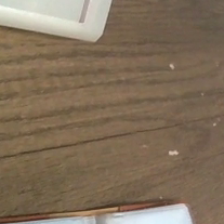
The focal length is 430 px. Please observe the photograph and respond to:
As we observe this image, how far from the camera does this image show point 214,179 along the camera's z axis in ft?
1.031

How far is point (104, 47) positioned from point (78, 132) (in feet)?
0.249

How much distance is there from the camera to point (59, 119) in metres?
0.258

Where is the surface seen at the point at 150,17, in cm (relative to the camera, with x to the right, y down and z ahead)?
(3.2, -7.6, 35.6)

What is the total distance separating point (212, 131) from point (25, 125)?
16.0cm

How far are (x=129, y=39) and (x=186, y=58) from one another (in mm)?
60

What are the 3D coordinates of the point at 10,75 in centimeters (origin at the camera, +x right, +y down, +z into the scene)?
(-5.7, -2.0, 25.3)

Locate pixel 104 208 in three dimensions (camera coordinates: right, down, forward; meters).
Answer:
(-0.004, 0.057, 0.247)

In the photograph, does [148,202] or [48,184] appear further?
[148,202]

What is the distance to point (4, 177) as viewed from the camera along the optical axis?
0.221 meters

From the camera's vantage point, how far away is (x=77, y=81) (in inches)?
11.00

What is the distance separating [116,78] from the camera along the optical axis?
0.988 feet

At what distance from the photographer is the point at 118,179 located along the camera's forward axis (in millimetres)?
262

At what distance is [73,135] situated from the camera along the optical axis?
258mm

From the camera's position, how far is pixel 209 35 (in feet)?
1.304

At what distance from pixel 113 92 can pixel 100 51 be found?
32mm

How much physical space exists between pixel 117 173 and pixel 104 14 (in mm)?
95

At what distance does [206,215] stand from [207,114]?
0.294 ft

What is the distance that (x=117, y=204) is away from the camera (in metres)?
0.253
